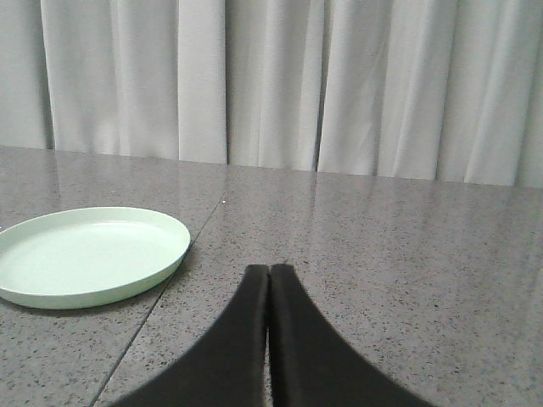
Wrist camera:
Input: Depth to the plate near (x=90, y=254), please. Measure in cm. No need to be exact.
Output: 43 cm from the camera.
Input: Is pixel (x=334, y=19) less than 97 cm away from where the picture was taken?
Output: yes
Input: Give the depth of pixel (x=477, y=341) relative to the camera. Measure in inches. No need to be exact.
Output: It's 13 in away.
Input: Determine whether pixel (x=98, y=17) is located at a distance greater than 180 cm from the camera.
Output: no
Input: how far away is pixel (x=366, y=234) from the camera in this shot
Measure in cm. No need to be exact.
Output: 52 cm from the camera.
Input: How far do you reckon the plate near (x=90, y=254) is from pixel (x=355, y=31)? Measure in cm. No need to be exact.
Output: Somewhere around 55 cm.
